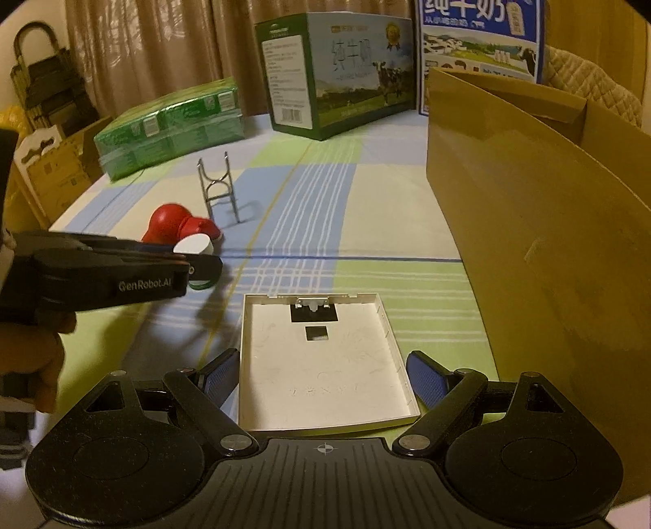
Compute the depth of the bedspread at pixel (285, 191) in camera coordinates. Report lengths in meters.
The distance between the lens and the bedspread at pixel (285, 191) is 0.318 meters.
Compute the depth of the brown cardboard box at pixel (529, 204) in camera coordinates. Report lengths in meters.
The distance between the lens and the brown cardboard box at pixel (529, 204) is 0.107 meters.
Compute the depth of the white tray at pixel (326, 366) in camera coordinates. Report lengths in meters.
The distance between the lens and the white tray at pixel (326, 366) is 0.142 meters.
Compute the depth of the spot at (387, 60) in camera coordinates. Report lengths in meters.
The distance between the lens and the spot at (387, 60) is 0.416 meters.
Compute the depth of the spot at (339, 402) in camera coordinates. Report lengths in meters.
The distance between the lens and the spot at (339, 402) is 0.129 meters.
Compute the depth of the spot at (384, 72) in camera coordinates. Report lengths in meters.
The distance between the lens and the spot at (384, 72) is 0.427 meters.
